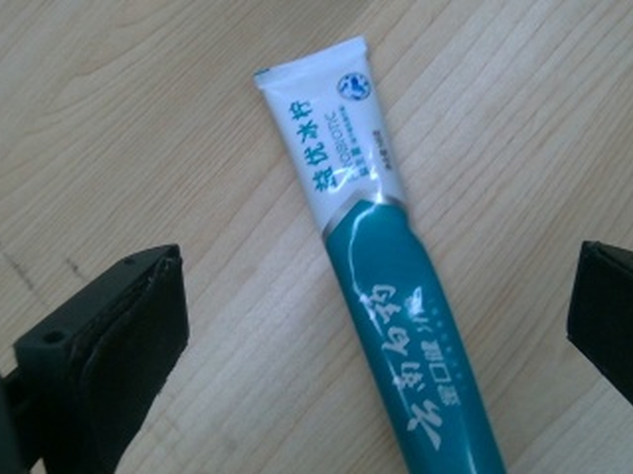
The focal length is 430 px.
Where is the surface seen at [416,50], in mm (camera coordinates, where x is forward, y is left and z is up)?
(173, -41, 76)

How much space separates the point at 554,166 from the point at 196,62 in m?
0.155

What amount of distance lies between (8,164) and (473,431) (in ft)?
0.743

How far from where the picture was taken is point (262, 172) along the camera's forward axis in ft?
0.589

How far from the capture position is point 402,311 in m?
0.143

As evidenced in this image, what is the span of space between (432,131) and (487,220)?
4.1 centimetres

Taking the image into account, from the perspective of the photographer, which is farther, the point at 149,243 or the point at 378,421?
the point at 149,243

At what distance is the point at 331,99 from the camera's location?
162 mm

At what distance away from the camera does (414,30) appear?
0.569 feet

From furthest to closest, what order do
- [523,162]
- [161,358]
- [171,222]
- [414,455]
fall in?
1. [171,222]
2. [523,162]
3. [414,455]
4. [161,358]

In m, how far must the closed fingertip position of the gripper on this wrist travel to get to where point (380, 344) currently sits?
0.040

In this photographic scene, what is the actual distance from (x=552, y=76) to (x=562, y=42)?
0.046ft

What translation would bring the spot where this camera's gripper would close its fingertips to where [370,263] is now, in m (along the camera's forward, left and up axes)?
(0.034, -0.005, -0.002)

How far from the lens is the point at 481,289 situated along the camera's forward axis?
0.159 m

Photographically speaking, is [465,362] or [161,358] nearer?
[161,358]

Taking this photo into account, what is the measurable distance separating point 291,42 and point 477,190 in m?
0.099

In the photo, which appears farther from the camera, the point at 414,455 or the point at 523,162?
the point at 523,162

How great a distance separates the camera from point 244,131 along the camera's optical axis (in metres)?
0.183

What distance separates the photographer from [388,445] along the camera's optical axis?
6.28 inches

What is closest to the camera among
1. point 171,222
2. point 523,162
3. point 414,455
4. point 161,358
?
point 161,358

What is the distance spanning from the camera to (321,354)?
0.168 m

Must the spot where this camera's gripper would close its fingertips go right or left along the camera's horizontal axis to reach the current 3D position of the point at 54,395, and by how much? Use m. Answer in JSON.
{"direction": "left", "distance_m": 0.050}

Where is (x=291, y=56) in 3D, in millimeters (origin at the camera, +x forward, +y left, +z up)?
(182, 10, 77)

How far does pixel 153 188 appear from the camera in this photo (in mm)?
188

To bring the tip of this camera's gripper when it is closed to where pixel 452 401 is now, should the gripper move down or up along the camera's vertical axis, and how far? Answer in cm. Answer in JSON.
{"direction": "down", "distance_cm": 4.5}

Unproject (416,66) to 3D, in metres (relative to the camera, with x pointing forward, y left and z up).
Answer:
(0.172, -0.041, 0.069)
